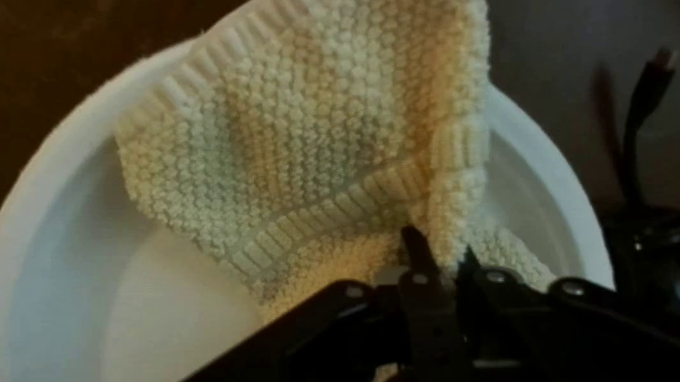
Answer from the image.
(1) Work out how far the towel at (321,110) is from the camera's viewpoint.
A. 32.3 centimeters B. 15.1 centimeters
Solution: B
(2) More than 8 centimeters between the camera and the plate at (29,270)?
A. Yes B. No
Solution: A
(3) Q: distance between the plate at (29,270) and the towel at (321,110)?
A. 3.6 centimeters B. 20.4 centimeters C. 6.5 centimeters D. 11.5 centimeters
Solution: D
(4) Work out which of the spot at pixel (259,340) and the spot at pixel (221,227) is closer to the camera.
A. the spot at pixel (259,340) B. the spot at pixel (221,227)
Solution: A
